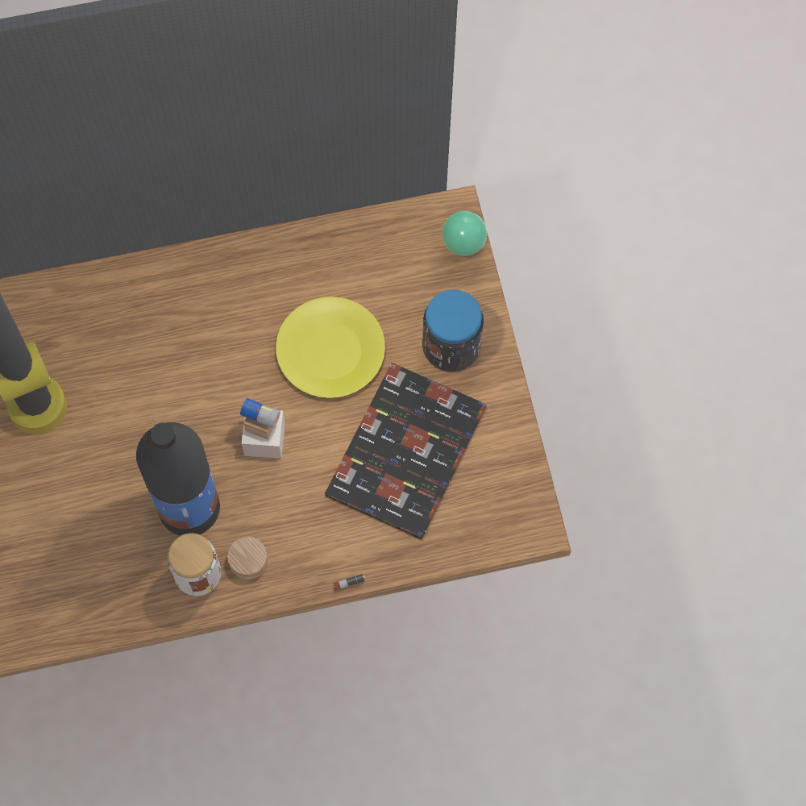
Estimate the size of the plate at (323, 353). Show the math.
Actual size ≈ 15.7 cm
Edge pixels: (293, 384), (367, 310)
Apparent size = sqrt((367 - 293)^2 + (384 - 310)^2) = 105 px
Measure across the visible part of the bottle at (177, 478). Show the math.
Actual size ≈ 8.5 cm
Edge pixels: (148, 489), (210, 468)
Apparent size = sqrt((210 - 148)^2 + (489 - 468)^2) = 65 px
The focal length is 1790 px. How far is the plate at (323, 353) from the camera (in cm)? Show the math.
Distance from the camera = focal length * actual size / apparent size = 1790 * 15.7 / 105 = 267.6 cm
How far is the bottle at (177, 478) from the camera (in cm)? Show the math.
Distance from the camera = focal length * actual size / apparent size = 1790 * 8.5 / 65 = 234.1 cm
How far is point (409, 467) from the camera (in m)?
2.552
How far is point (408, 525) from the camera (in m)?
2.522
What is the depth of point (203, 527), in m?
2.507
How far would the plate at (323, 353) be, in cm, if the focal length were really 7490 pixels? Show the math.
Distance from the camera = focal length * actual size / apparent size = 7490 * 15.7 / 105 = 1119.9 cm
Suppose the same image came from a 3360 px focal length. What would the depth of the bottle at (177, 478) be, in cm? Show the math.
Distance from the camera = focal length * actual size / apparent size = 3360 * 8.5 / 65 = 439.4 cm
